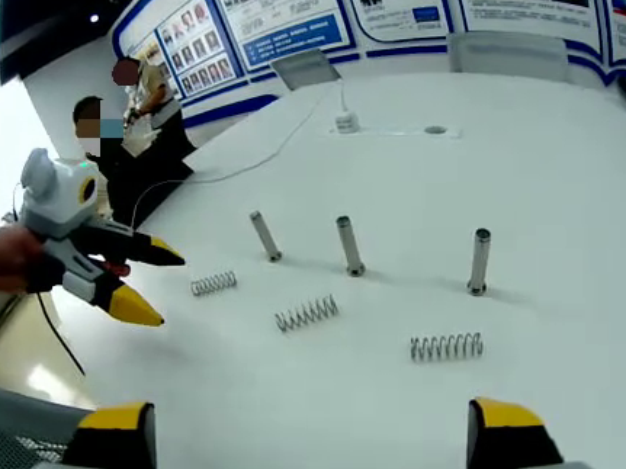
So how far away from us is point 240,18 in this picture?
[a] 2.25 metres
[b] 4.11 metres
a
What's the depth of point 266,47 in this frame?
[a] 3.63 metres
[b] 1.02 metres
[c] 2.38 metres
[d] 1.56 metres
c
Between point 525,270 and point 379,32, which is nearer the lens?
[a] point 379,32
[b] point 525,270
b
